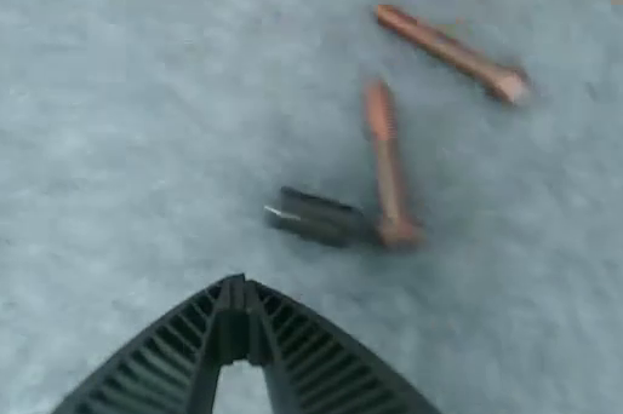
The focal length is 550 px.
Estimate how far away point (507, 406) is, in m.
0.215
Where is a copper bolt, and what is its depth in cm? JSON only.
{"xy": [506, 82], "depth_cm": 22.9}
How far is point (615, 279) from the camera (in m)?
0.224
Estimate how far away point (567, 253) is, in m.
0.227
